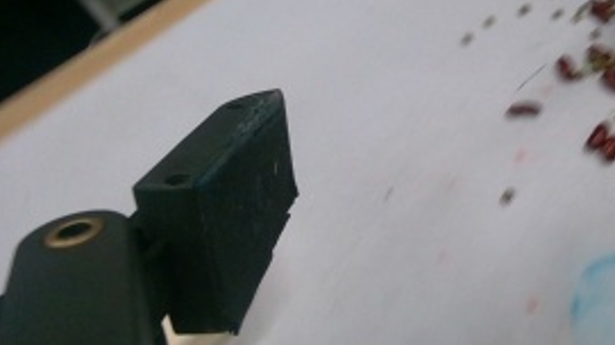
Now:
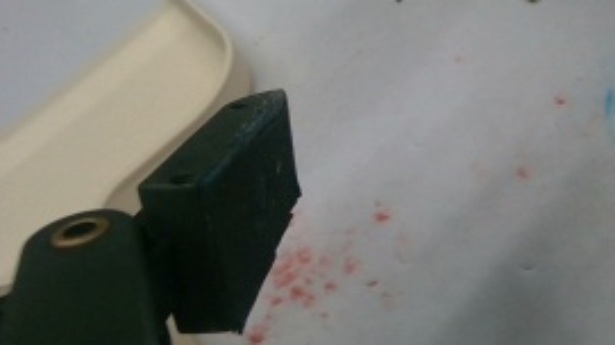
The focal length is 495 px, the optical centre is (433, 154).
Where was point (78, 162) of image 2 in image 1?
out of view
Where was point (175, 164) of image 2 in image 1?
on the gripper
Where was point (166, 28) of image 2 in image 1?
hidden
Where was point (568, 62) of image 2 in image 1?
[539, 265]
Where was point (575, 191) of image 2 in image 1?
out of view
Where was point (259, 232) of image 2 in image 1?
on the gripper
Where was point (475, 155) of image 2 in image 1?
out of view
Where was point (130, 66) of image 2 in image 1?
hidden
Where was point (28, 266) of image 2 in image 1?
on the gripper
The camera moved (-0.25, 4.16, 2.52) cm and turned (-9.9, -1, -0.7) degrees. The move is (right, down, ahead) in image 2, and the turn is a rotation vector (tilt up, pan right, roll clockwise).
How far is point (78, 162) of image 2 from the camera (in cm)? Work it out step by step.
Same point in image 1: out of view, so can't triangulate
Depth by eye ≈ 19.8 cm
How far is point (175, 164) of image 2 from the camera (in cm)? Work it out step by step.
Same point in image 1: it moves with the camera, so can't triangulate
Depth by eye ≈ 7.8 cm
